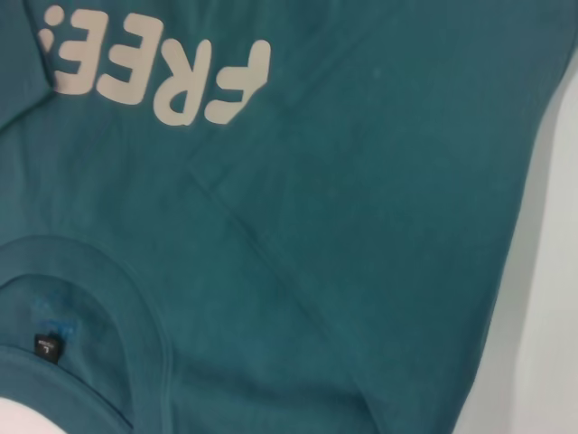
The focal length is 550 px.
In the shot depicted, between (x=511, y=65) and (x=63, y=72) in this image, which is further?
(x=63, y=72)

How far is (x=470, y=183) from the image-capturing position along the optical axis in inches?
10.12

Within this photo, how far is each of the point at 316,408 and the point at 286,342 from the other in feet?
0.112

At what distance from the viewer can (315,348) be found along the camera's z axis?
270 millimetres

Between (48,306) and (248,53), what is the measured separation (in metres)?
0.189

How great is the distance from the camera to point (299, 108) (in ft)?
0.960

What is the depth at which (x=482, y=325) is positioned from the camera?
0.812ft

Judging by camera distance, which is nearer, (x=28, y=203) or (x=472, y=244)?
(x=472, y=244)

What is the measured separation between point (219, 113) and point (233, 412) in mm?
161

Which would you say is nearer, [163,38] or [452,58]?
[452,58]

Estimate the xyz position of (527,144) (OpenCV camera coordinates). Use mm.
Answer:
(106, -34, 252)

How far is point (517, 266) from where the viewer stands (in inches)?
9.72

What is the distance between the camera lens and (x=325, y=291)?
0.272 m

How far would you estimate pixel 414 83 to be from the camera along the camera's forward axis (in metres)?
0.273

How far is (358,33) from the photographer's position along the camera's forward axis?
288mm

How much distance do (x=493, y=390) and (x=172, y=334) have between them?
16.4cm

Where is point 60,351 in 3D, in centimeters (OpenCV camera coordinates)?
(-13.6, 7.6, 32.1)

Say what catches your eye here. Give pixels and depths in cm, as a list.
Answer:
- rounded collar (117, 299): 31.2 cm
- shirt (360, 181): 27.4 cm
- small black neck tag (47, 347): 32.3 cm
